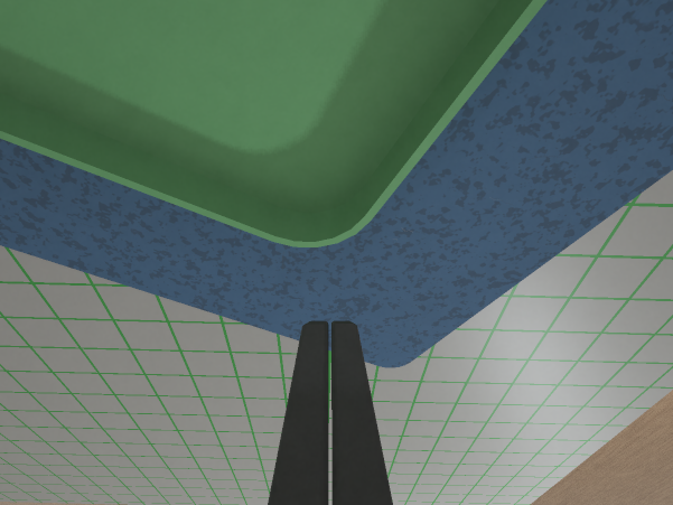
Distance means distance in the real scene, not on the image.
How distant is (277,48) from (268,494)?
552 millimetres

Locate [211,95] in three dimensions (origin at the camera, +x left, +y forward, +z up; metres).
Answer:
(0.048, 0.166, 0.060)

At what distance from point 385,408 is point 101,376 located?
23.1 centimetres

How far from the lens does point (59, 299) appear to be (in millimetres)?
265

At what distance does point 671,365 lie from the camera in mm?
312

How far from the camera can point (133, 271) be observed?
0.243m

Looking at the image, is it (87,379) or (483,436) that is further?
(483,436)

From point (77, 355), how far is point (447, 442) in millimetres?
334

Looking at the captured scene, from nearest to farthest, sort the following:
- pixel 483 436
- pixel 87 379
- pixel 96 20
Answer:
pixel 96 20 < pixel 87 379 < pixel 483 436

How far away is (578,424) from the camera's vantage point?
0.386 metres

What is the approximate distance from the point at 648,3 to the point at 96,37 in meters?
0.188

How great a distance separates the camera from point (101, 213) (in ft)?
0.698

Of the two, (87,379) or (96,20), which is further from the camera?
(87,379)

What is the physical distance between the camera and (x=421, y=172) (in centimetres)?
19.4

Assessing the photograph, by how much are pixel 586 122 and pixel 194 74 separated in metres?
0.155

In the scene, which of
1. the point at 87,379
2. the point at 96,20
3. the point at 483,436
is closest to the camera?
the point at 96,20

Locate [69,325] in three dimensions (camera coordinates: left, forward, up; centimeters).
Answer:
(17.7, 28.5, -4.8)

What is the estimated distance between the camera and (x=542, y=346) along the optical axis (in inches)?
11.65

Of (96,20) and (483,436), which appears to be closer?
(96,20)

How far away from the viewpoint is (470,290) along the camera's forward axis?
0.252 metres

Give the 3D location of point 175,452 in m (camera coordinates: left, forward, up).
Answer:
(0.169, 0.448, -0.210)

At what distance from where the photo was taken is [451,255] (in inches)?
9.10

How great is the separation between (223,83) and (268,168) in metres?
0.040
